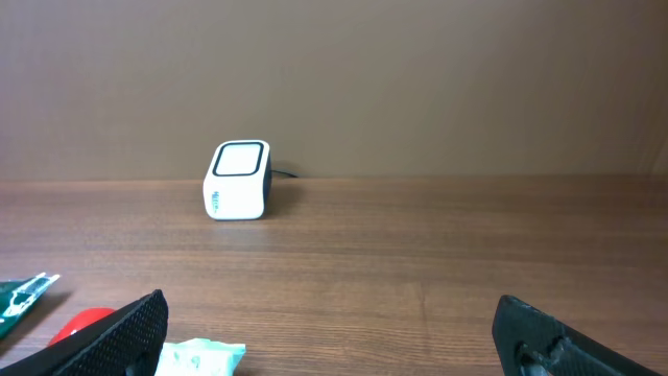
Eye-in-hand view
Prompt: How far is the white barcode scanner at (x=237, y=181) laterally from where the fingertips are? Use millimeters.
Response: 139 millimeters to the left.

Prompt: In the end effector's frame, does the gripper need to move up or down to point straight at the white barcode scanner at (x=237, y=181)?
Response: Down.

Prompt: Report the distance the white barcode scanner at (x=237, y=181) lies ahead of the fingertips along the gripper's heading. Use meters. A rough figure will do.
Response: About 0.38 meters.

